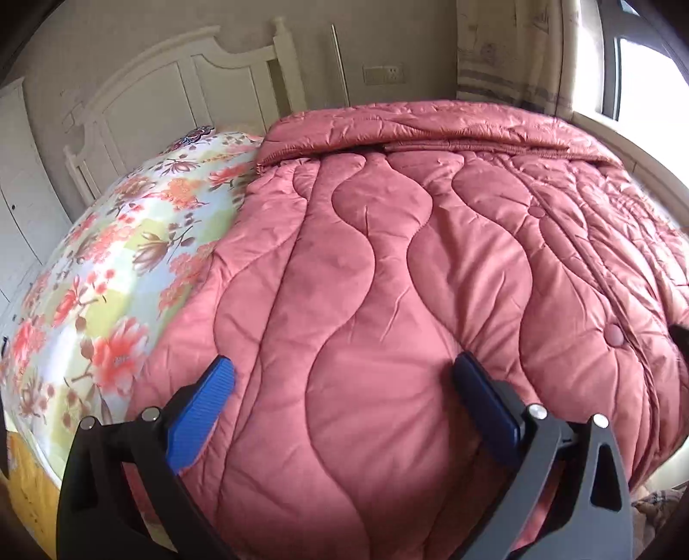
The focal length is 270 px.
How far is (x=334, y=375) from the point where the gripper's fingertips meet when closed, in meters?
0.02

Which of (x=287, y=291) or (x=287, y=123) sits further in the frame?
(x=287, y=123)

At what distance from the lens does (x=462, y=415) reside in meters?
0.09

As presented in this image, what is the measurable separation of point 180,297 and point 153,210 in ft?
0.56

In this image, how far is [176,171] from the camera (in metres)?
0.33

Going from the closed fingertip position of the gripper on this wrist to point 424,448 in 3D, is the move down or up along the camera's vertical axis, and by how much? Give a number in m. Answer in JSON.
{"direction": "down", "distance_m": 0.027}

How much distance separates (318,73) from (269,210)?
1063 mm

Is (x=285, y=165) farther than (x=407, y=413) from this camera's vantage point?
Yes

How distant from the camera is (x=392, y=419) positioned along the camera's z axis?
9.2 centimetres

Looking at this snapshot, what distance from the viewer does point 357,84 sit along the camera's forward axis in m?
0.90

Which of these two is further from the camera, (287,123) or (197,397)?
(287,123)

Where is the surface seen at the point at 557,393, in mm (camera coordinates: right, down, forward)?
(90, 46, 77)

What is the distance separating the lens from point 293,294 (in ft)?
0.47

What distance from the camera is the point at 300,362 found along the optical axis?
0.377 ft

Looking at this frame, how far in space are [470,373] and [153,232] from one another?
0.32m

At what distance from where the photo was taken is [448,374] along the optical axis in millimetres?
101

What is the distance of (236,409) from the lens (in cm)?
10.2

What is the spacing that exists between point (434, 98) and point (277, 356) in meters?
1.27

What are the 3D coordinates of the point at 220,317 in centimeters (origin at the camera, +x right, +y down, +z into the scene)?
(-6.9, 1.9, 13.8)

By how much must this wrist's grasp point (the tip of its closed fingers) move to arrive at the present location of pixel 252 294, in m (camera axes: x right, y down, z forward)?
(-0.052, -0.029, 0.016)

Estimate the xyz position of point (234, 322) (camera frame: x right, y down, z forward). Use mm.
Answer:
(-59, 21, 135)

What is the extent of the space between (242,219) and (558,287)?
8.73 inches

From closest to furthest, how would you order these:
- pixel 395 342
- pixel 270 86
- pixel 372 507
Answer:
1. pixel 372 507
2. pixel 395 342
3. pixel 270 86

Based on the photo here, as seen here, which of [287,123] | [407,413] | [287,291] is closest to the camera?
[407,413]

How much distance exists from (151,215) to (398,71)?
3.691 ft

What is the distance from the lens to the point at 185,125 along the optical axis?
92.2cm

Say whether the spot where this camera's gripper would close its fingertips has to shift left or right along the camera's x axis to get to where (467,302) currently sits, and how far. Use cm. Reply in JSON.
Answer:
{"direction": "right", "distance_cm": 6.2}
